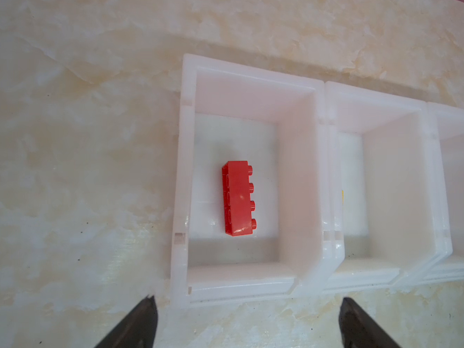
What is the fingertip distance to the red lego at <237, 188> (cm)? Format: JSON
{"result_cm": 12.8}
